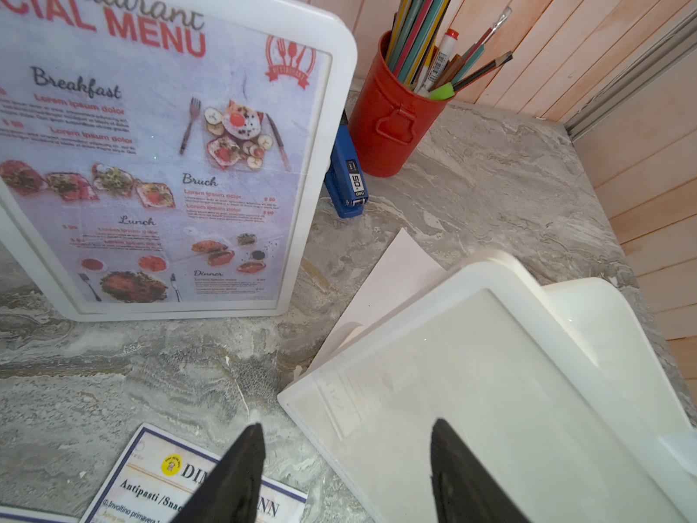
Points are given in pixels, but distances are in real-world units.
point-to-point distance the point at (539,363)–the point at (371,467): 153 mm
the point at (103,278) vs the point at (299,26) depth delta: 78 mm
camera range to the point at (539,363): 106 mm
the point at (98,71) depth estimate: 111 mm
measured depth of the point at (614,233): 593 mm
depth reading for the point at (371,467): 206 mm
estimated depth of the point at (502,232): 430 mm
